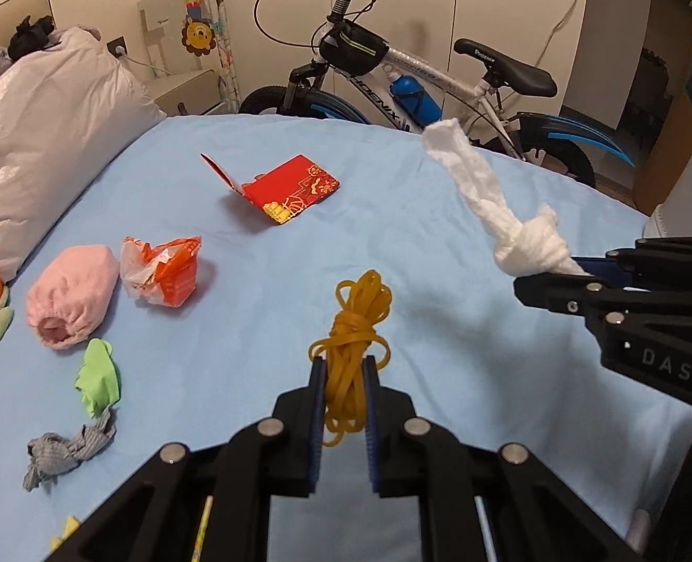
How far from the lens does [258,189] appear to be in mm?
364

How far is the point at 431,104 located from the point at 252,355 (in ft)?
2.430

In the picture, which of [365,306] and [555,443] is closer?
[365,306]

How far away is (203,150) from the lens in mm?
448

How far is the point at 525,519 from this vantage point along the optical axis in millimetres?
41

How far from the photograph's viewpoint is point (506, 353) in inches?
8.98

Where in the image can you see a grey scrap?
[65, 452]

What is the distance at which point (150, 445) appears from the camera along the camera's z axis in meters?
0.186

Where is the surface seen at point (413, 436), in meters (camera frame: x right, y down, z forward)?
(0.017, 0.039, 0.072)

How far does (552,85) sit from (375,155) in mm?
509

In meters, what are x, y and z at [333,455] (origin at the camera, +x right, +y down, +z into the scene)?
(-0.008, 0.116, 0.189)

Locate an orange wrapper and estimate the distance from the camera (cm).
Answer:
(164, 270), 22.5 cm

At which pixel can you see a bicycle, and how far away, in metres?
[420,71], 0.614 metres

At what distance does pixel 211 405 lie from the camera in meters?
0.210

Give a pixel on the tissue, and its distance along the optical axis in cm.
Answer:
[498,200], 13.8 cm

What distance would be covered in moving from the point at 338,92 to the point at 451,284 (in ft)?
3.316

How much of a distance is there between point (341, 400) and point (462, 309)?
17.9 cm

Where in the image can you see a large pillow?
(31, 143)

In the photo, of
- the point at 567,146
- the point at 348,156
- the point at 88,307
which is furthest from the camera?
the point at 567,146

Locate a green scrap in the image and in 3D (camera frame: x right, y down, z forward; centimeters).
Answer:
(99, 377), at (-20.4, 7.8, 19.6)

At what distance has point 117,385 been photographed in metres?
0.208

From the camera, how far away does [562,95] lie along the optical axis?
716 millimetres

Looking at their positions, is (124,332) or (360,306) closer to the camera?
(360,306)
